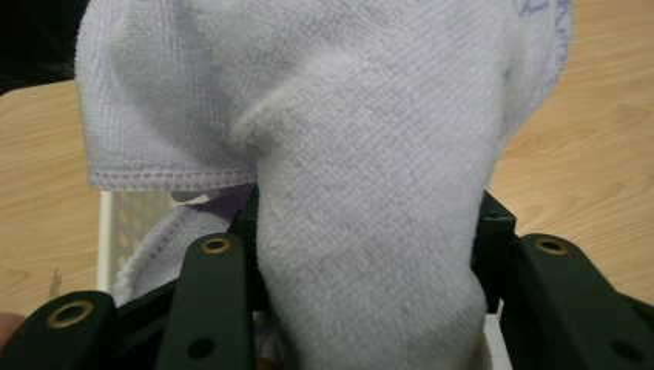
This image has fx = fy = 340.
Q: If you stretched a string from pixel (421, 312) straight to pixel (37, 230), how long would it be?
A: 33.0 centimetres.
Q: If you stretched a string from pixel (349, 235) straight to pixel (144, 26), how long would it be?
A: 7.0 centimetres.
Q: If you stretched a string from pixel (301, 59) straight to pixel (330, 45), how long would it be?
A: 0.7 centimetres.
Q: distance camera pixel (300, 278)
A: 6.8 centimetres.
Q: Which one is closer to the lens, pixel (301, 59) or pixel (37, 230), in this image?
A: Pixel (301, 59).
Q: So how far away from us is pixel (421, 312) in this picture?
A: 6.4 centimetres.
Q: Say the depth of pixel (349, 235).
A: 6.5 centimetres.
